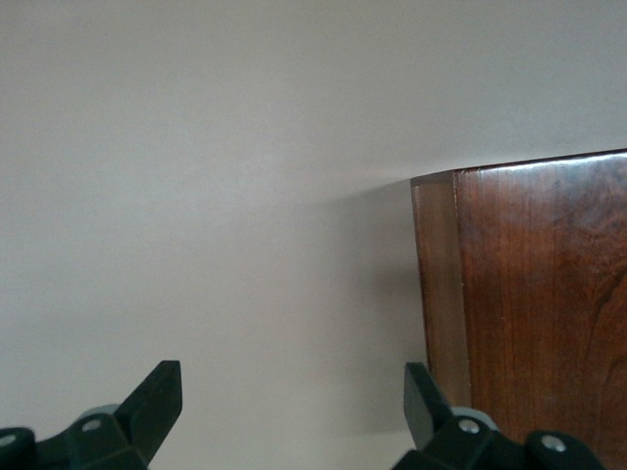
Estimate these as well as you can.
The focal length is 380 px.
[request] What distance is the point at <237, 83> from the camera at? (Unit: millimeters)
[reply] Its depth is about 572 mm.
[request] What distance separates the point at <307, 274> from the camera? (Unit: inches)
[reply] About 23.6 in from the camera.
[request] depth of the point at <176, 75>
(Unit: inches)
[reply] Approximately 22.6 in.
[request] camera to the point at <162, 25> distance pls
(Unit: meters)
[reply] Estimated at 0.568 m.
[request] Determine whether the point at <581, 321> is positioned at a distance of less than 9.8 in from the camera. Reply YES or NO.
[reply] NO
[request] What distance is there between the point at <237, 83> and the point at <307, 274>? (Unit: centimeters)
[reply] It comes to 31.0 cm.
